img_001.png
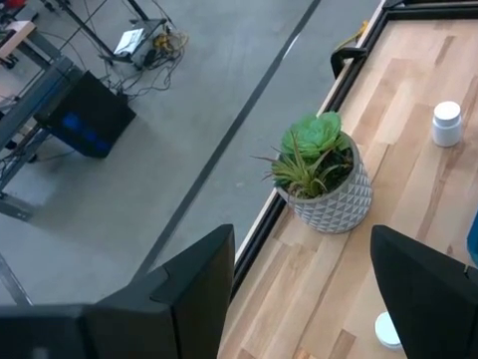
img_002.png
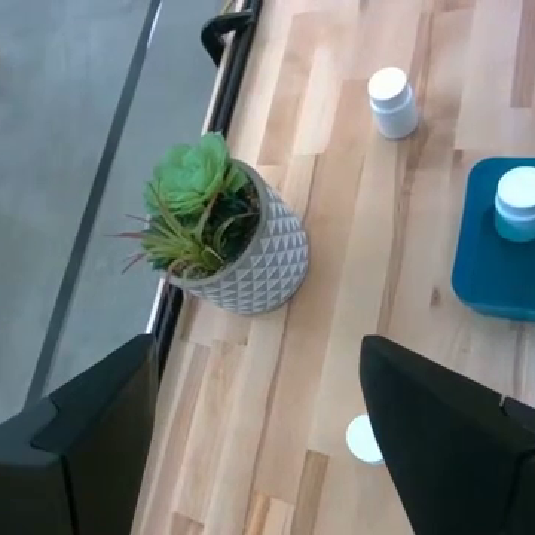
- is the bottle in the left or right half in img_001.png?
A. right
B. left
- A. right
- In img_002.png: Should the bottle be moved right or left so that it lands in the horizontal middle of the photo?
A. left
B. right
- A. left
